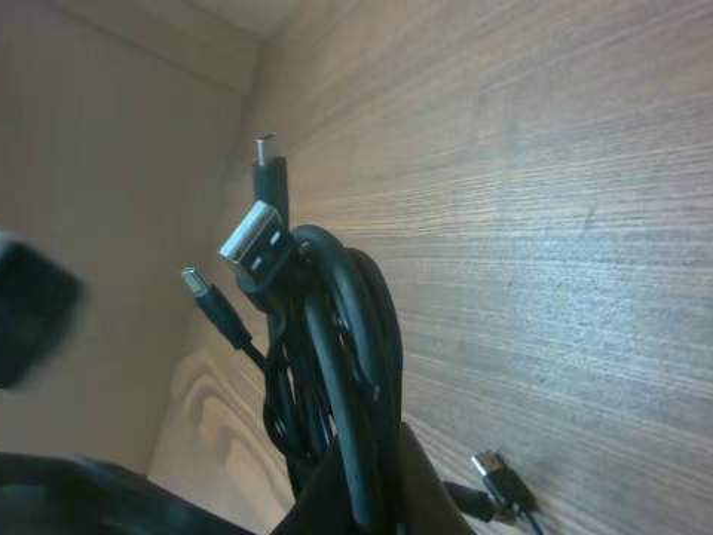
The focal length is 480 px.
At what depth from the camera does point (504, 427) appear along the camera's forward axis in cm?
24.6

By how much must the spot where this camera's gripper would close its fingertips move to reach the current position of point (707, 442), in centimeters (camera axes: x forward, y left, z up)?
(7.5, -12.5, -3.0)

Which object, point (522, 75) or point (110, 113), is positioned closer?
point (522, 75)

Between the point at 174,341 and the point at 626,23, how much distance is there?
782 millimetres

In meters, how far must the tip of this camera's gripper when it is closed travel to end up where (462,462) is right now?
0.192

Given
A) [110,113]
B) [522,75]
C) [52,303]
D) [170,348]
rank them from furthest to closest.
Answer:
[170,348], [110,113], [522,75], [52,303]

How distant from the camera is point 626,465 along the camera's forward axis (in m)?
0.192

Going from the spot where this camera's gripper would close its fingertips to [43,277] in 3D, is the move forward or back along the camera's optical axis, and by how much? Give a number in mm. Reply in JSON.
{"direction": "forward", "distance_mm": 65}

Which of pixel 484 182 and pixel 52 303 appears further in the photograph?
pixel 484 182

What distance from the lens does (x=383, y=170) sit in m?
0.411

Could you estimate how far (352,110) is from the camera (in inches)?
19.34

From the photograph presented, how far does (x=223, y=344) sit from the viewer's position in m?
0.648

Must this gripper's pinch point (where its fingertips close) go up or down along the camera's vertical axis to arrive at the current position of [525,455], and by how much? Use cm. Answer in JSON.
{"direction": "down", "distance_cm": 5.8}

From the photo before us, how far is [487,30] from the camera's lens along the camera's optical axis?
339 mm

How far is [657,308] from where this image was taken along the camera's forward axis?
19.6 cm

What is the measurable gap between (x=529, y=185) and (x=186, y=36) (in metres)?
0.739

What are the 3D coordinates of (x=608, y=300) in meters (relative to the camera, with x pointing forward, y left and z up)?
(0.215, -0.116, -0.015)

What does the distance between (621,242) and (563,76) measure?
0.364ft

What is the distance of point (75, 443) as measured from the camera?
2.540 ft

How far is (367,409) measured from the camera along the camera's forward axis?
8.1 centimetres

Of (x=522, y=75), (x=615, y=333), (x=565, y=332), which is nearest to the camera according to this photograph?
(x=615, y=333)

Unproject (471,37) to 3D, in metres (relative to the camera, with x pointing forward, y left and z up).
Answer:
(0.352, -0.086, 0.170)

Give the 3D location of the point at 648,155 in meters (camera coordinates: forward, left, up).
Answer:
(0.215, -0.135, 0.052)

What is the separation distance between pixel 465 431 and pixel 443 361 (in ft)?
0.147

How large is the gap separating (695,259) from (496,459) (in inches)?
5.31

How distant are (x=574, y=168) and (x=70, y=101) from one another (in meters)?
0.762

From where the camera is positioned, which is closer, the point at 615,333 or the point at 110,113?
the point at 615,333
